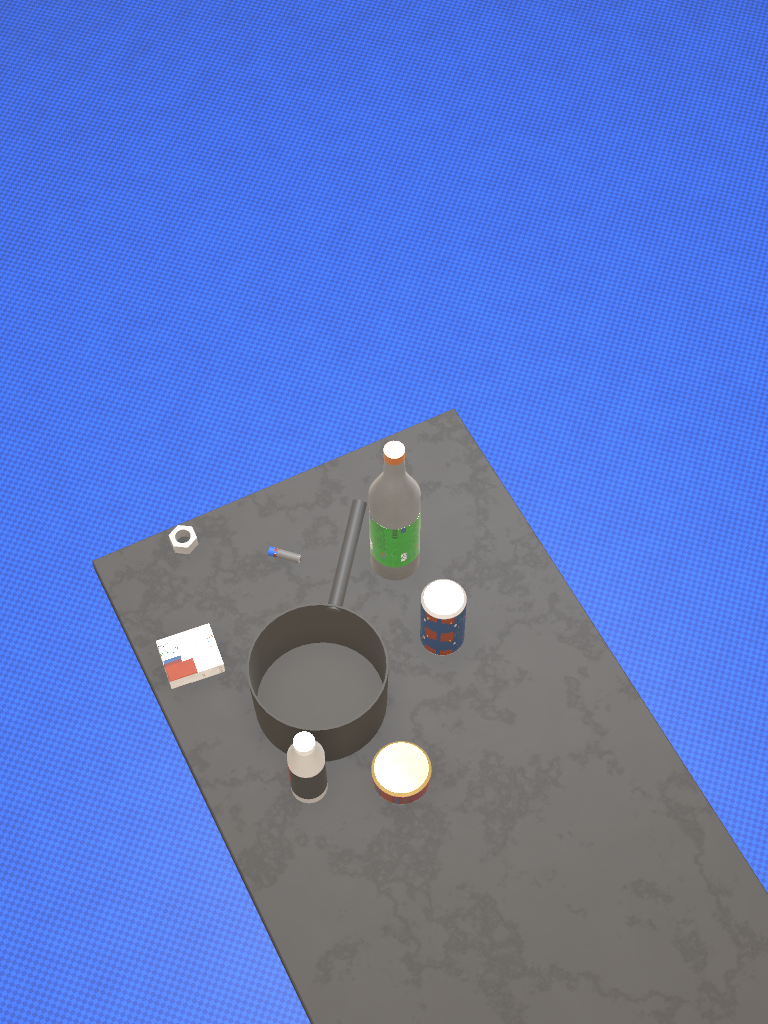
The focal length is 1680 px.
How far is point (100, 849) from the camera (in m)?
3.10
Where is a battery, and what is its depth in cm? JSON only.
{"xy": [284, 555], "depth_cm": 257.7}
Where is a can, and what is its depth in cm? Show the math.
Position in the image: (401, 772)
Opposite edges: (401, 741), (401, 803)
Apparent span = 803 - 741 = 62 px
Real span ≈ 8.8 cm
Distance = focal length · real span / apparent span = 1680 · 8.8 / 62 = 238.5 cm
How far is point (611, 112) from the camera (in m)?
4.08
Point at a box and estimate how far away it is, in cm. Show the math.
Position in the image: (190, 656)
Opposite edges: (164, 665), (216, 647)
Apparent span = √((216 - 164)² + (665 - 647)²) = 55 px
Real span ≈ 8.0 cm
Distance = focal length · real span / apparent span = 1680 · 8.0 / 55 = 244.4 cm
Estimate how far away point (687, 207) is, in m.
3.92
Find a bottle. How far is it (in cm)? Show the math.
Position in the image: (394, 517)
Opposite edges: (369, 510), (420, 510)
Apparent span = 420 - 369 = 51 px
Real span ≈ 7.4 cm
Distance = focal length · real span / apparent span = 1680 · 7.4 / 51 = 243.8 cm
